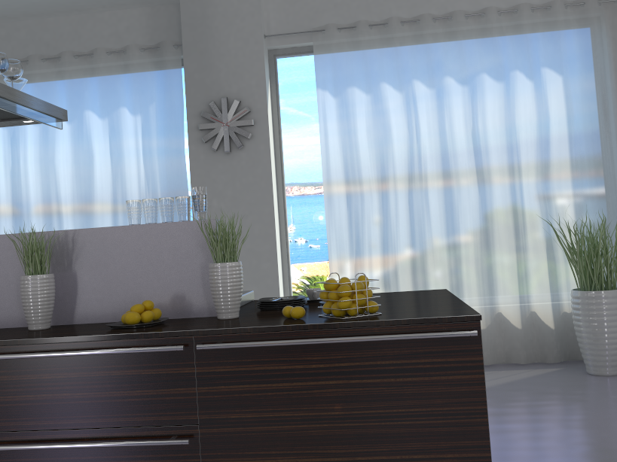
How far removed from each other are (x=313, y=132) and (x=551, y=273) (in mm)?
2445

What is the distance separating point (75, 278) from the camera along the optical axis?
314cm

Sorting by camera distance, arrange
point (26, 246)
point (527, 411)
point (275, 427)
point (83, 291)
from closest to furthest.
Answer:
point (275, 427) → point (26, 246) → point (83, 291) → point (527, 411)

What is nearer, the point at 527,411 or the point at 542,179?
the point at 527,411

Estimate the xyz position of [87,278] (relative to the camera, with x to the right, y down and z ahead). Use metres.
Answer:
(-1.04, 0.22, 3.14)

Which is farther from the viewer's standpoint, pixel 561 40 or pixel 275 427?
pixel 561 40

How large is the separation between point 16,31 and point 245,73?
2356 millimetres

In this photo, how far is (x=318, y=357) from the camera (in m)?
2.55

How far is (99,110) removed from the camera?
6168 mm

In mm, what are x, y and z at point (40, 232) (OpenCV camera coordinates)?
(-1276, 9, 3160)

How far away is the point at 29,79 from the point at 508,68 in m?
4.44

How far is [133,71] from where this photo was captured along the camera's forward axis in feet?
20.1

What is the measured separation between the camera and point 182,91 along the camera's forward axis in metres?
6.15

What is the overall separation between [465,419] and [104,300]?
1.70 metres

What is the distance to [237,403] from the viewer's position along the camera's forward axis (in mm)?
2575

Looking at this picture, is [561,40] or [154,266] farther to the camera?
[561,40]

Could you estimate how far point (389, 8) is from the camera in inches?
237

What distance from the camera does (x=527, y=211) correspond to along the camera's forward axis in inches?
229

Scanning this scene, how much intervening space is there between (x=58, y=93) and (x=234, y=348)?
4.64m

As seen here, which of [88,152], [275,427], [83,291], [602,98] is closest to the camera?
[275,427]

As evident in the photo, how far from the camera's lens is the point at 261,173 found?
5.97 m

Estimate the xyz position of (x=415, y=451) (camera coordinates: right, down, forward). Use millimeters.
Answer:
(395, 813, 2504)

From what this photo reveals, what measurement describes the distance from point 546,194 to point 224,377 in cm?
408
